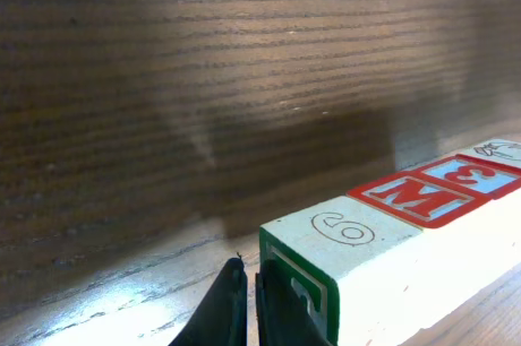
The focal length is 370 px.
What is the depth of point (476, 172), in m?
0.117
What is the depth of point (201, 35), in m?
0.109
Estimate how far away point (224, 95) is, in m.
0.116
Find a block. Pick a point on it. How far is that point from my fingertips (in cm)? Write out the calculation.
Where the fingertips would meet: pixel (249, 278), depth: about 9.5 cm
Block: pixel (390, 251), depth: about 8.2 cm
Forward = object depth - fingertip depth = 8.2 - 9.5 = -1.3 cm
Right of the fingertips: about 3.2 cm
Down from the fingertips: about -1.1 cm
Total distance = sqrt(forward^2 + right^2 + down^2) = sqrt((-1.3)^2 + 3.2^2 + (-1.1)^2) = 3.6 cm
